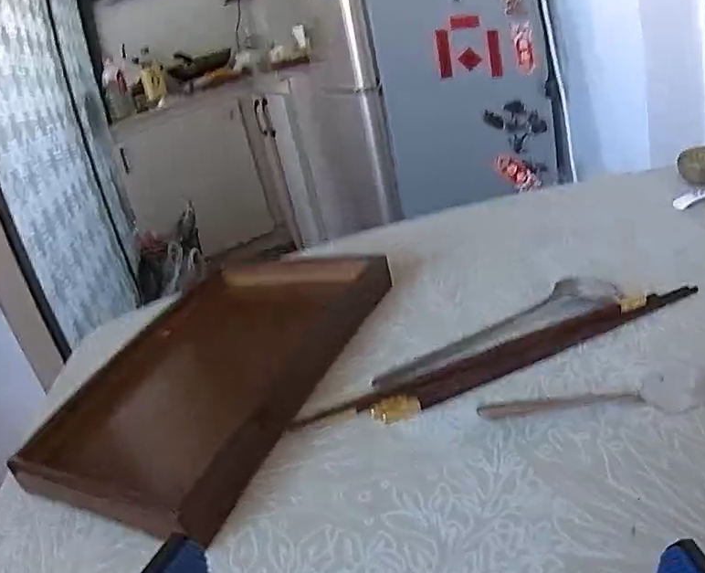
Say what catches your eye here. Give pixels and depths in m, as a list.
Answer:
- flat metal server (615,400): 0.276 m
- metal spoon (478,332): 0.370 m
- empty dark wooden tray (186,380): 0.388 m
- fridge (451,69): 0.995 m

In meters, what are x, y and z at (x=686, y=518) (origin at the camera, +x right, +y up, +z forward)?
(0.143, -0.096, 0.195)

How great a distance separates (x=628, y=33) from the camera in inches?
33.41

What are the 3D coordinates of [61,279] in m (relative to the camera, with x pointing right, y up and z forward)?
(-0.643, 0.039, 1.126)

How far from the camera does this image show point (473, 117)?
1.04m

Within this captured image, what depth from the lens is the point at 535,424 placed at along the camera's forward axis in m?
0.28

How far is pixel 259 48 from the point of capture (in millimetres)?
2250

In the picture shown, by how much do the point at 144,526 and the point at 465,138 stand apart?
0.95 metres

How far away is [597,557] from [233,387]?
0.25m

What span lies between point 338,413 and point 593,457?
14.9 centimetres

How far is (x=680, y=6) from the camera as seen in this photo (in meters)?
0.81

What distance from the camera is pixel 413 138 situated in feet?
3.37

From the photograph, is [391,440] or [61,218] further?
[61,218]

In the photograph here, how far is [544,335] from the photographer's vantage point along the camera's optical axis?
1.095 ft

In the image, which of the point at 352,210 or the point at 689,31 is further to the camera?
the point at 352,210

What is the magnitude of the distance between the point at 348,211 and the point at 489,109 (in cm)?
43.9

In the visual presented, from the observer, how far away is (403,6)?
36.54 inches

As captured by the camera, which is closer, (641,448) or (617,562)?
(617,562)
